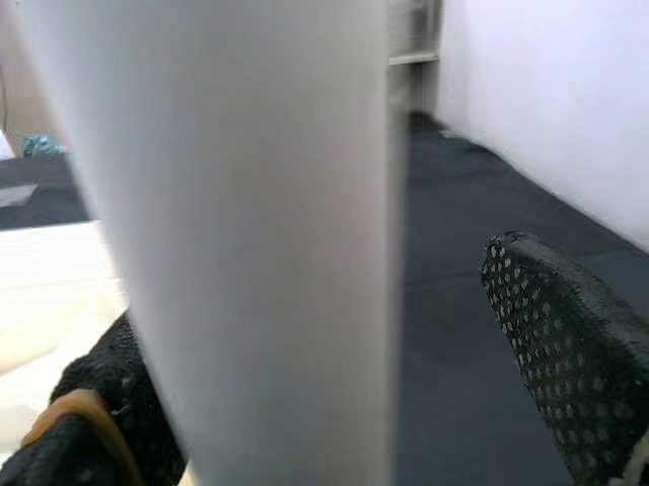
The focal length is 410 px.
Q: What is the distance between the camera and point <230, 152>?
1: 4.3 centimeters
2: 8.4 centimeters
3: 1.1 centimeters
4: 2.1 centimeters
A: 1: 4.3 centimeters
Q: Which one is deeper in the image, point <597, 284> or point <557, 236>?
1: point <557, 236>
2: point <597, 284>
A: 1: point <557, 236>
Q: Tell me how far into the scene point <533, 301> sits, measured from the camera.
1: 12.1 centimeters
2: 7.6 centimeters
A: 2: 7.6 centimeters
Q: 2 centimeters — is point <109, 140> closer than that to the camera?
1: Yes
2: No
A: 2: No
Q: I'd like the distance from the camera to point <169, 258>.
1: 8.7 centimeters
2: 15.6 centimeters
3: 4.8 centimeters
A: 3: 4.8 centimeters
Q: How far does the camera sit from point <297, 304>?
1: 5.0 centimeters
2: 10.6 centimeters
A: 1: 5.0 centimeters
